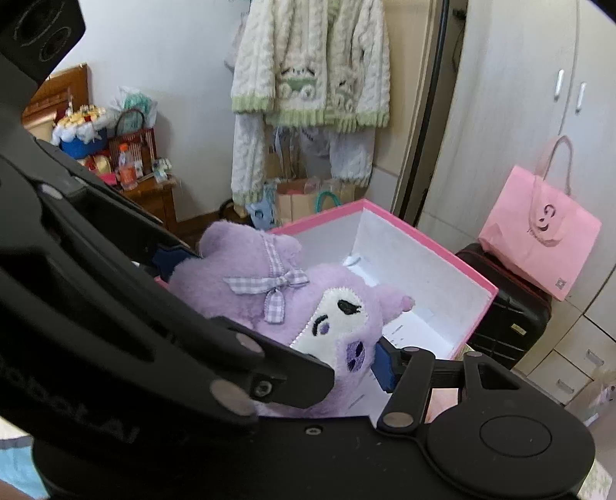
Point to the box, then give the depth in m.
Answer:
(435, 250), 0.304 m

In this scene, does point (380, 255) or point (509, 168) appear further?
point (509, 168)

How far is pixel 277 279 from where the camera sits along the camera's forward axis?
0.376 ft

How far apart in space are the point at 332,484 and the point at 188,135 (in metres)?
1.468

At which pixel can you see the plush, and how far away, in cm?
[308,307], 11.3 cm

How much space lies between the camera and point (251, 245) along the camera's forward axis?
12.3cm

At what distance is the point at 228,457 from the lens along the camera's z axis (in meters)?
0.045

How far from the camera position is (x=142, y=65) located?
32.21 inches

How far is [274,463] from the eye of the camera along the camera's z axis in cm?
4.5

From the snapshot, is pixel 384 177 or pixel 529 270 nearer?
pixel 529 270

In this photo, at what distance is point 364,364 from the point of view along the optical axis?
11.7 cm

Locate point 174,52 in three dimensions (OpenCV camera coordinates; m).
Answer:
(-0.601, -0.962, 0.864)

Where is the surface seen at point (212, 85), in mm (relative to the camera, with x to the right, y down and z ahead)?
(-471, -889, 1086)

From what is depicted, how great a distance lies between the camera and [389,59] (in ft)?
2.712

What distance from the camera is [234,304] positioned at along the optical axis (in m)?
0.116

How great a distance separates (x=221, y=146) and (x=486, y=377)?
60.02 inches

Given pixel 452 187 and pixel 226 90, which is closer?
pixel 452 187

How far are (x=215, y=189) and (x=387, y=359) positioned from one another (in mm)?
1548

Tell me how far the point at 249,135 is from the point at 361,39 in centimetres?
50.7
